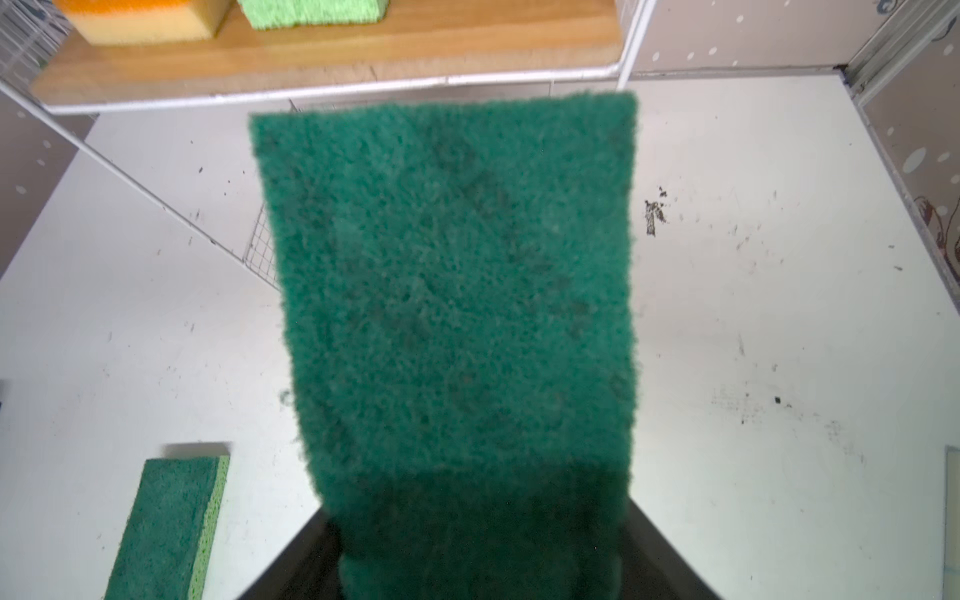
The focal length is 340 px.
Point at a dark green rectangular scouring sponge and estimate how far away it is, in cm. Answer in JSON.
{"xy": [171, 523], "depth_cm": 29.8}
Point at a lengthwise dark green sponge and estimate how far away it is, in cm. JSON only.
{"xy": [448, 217], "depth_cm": 5.7}
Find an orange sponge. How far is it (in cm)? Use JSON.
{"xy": [108, 21], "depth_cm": 16.5}
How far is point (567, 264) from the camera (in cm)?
5.8
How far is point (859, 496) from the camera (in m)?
0.293
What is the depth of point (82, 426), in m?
0.356
